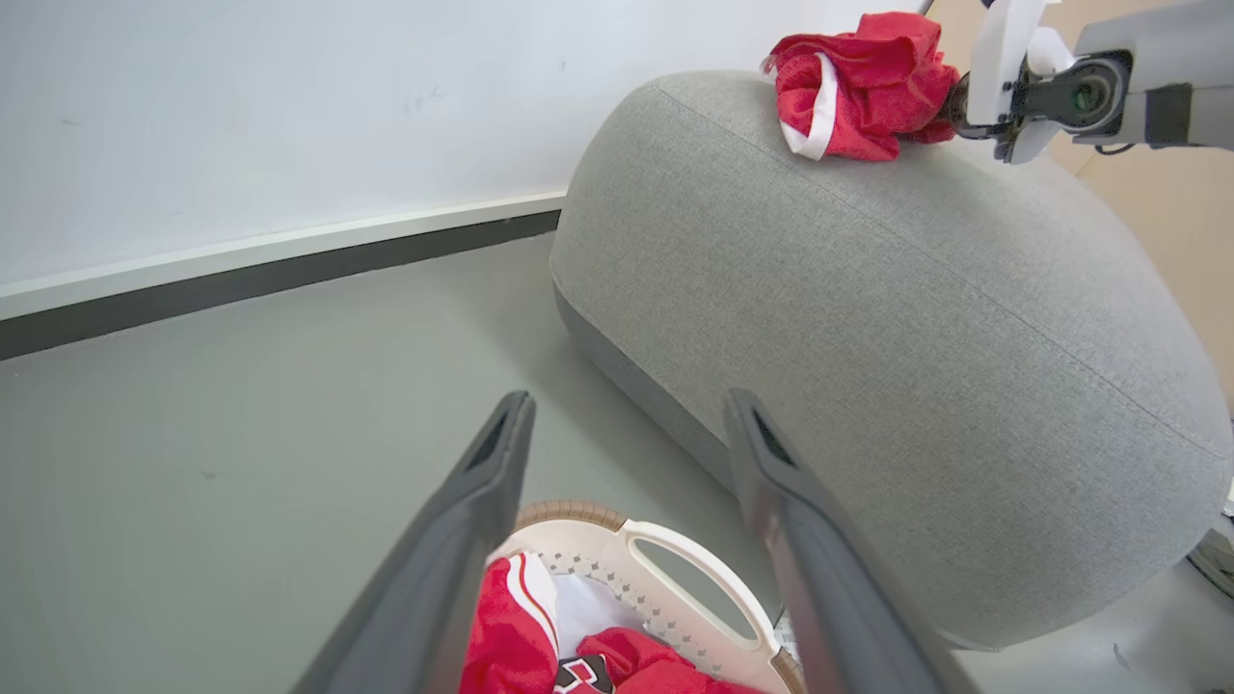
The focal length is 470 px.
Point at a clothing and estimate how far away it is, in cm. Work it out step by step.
Position in the image: (863, 83)
Edge pixels: (779, 115), (951, 66)
Span in pixels = sqrt((951 - 779)^2 + (115 - 66)^2) = 179 px
True span ≈ 12.3 cm
Depth = focal length * true span / span in pixels = 470 * 12.3 / 179 = 32.3 cm
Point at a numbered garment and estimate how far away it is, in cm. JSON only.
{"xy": [623, 661], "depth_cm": 29.0}
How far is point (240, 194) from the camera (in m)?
0.43
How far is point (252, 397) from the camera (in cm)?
41.7
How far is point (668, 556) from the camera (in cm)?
45.1
